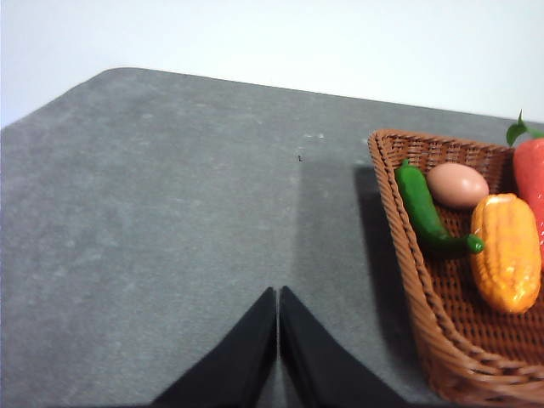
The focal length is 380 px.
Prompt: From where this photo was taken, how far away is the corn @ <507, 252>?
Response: ~26.9 cm

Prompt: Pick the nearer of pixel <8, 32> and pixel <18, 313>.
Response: pixel <18, 313>

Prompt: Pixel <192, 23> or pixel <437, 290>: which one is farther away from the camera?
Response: pixel <192, 23>

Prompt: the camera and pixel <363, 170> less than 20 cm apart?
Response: nope

